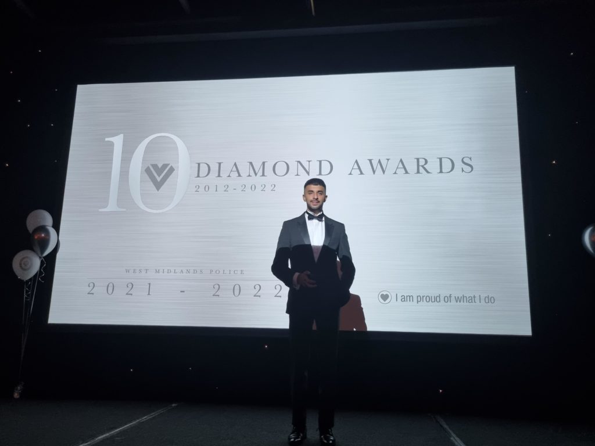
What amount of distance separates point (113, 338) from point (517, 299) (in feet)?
8.93

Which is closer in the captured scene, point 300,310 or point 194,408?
point 300,310

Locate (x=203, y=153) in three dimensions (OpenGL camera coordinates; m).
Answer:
(-0.67, 0.49, -2.99)

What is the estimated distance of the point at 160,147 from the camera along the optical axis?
119 inches

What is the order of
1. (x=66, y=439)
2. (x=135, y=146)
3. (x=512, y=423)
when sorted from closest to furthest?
(x=66, y=439), (x=512, y=423), (x=135, y=146)

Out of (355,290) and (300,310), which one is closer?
(300,310)

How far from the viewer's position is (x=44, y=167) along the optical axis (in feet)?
10.8

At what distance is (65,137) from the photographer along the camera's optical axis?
125 inches

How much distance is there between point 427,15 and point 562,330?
2.37 m

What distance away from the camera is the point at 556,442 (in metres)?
2.15

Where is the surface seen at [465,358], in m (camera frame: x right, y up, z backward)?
(1.09, -0.88, -2.74)

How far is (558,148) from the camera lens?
115 inches

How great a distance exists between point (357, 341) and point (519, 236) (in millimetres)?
1246

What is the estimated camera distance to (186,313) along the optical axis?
2801 mm

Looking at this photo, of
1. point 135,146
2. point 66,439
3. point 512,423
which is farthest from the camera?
point 135,146

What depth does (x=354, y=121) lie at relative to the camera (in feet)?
9.58

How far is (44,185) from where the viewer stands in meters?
3.26

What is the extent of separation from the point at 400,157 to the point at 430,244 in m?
0.62

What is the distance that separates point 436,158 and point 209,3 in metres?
2.09

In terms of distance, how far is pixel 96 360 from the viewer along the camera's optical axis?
301 cm

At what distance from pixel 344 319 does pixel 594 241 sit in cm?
159

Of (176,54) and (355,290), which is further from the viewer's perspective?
(176,54)

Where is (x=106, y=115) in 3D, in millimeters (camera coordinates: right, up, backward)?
(-1432, 809, -3166)
